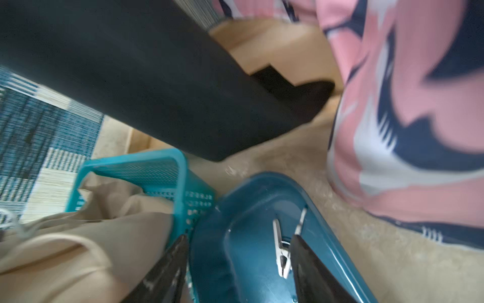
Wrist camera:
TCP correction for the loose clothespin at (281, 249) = Right 0.052 meters and down 0.111 meters.
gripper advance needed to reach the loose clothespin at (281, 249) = 0.077 meters.
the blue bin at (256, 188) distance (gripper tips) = 0.124 meters.
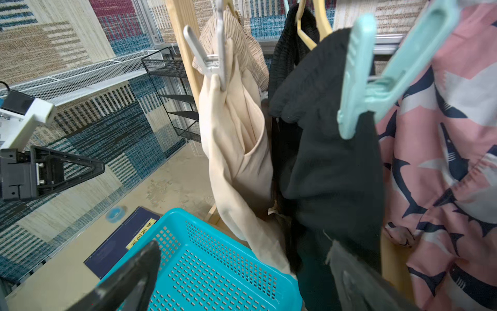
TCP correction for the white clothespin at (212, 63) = Left 0.032 meters and up 0.086 meters.
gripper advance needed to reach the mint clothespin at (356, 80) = 0.017 meters.
